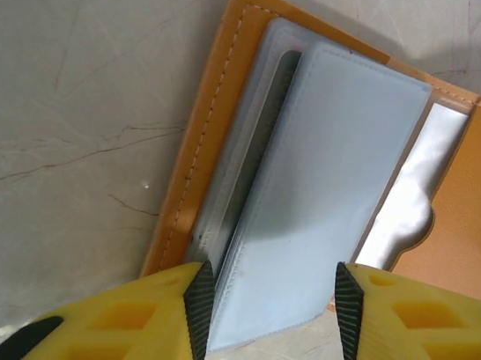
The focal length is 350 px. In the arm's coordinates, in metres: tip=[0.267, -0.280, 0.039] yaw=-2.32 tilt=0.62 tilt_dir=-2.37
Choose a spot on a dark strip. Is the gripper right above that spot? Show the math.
Dark strip: at (269, 109)
Going straight down, the gripper lands at: (255, 259)
Error right in the image ≈ 0.008 m
Error up in the image ≈ 0.043 m
Image right, in the arm's axes = (cos(yaw), sin(yaw)) = (cos(-2.32), sin(-2.32)) = (-0.681, -0.732)
Image up, in the arm's axes = (-sin(yaw), cos(yaw)) = (0.732, -0.681)
Move = error right × image right + error up × image up = 0.008 × (-0.681, -0.732) + 0.043 × (0.732, -0.681) = (0.026, -0.035) m
Target = tip + move = (0.267, -0.280) + (0.026, -0.035) = (0.293, -0.315) m
Distance to move = √(0.026² + (-0.035)²) = 0.044 m
Lined up (within 0.02 m)? 0.044 ≥ 0.02, so no
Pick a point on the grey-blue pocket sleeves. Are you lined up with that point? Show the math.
Grey-blue pocket sleeves: at (338, 184)
Going straight down, the gripper lands at: (255, 259)
Error right in the image ≈ 0.029 m
Error up in the image ≈ 0.016 m
Image right, in the arm's axes = (cos(yaw), sin(yaw)) = (cos(-2.32), sin(-2.32)) = (-0.681, -0.732)
Image up, in the arm's axes = (-sin(yaw), cos(yaw)) = (0.732, -0.681)
Move = error right × image right + error up × image up = 0.029 × (-0.681, -0.732) + 0.016 × (0.732, -0.681) = (-0.008, -0.032) m
Target = tip + move = (0.267, -0.280) + (-0.008, -0.032) = (0.259, -0.312) m
Distance to move = √((-0.008)² + (-0.032)²) = 0.033 m
Lined up (within 0.02 m)? 0.033 ≥ 0.02, so no
